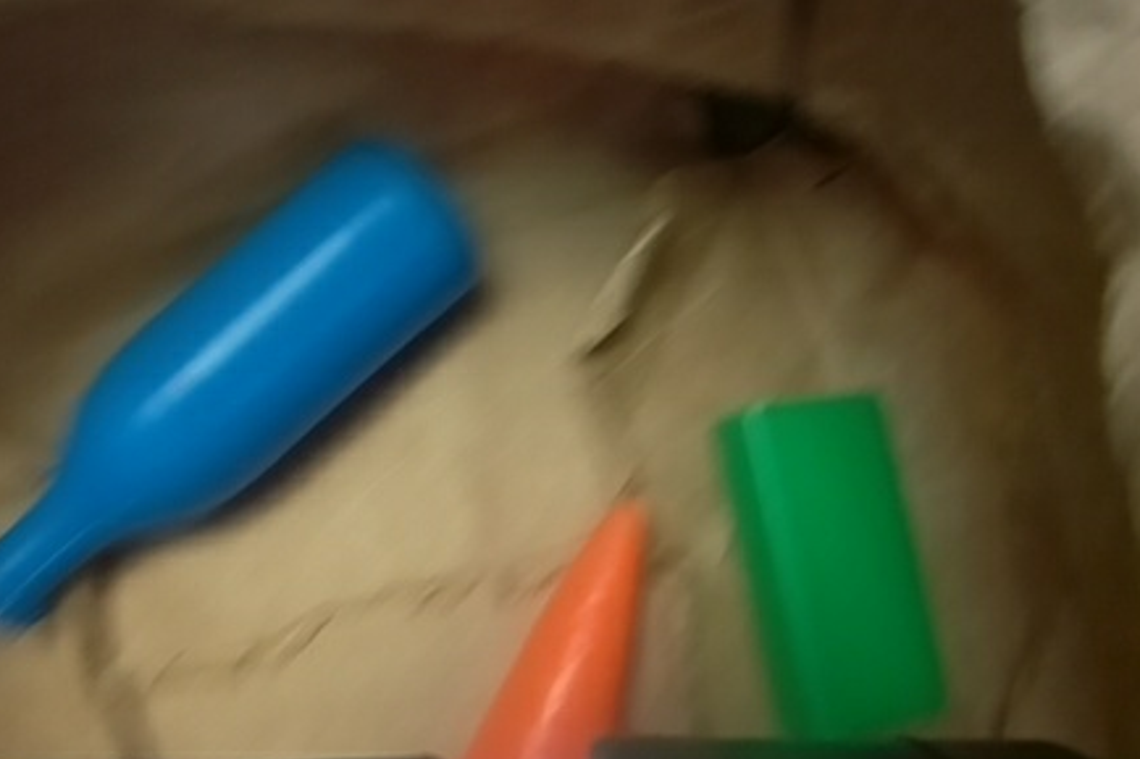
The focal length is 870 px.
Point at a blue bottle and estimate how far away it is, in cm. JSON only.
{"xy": [353, 269], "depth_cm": 14.3}
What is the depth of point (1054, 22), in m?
0.06
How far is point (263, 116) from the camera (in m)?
0.15
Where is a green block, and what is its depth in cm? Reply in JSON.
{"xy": [831, 563], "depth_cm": 15.2}
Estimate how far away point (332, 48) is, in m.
0.14
